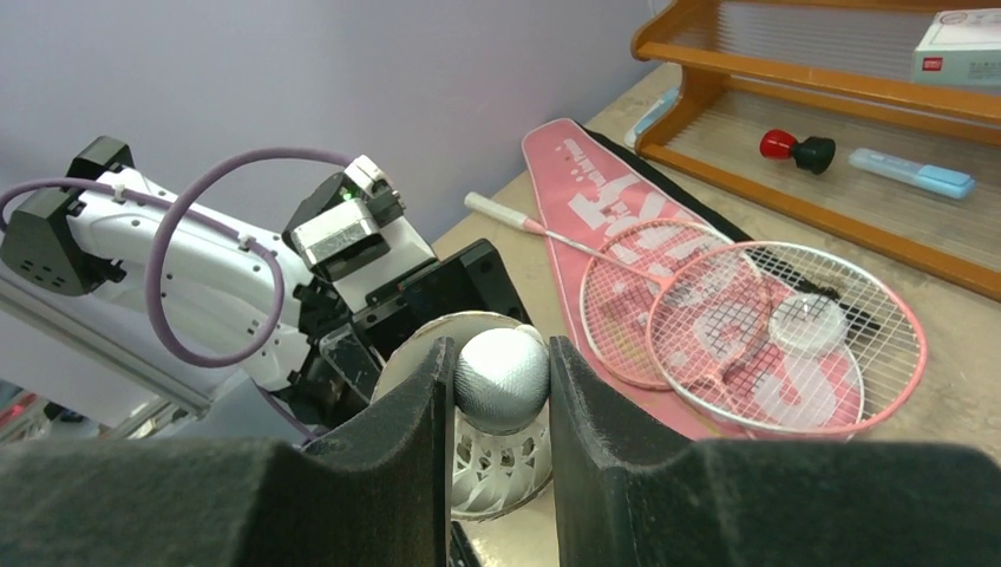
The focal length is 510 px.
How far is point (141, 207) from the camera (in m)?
0.392
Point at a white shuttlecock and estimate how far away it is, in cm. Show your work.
Location: (501, 378)
Edge pixels: (502, 328), (502, 432)
Apparent span = 432 - 328 = 104 px
True span ≈ 2.5 cm
Depth = focal length × true span / apparent span = 510 × 2.5 / 104 = 12.3 cm
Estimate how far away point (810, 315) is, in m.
0.473
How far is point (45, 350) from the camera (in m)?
0.833
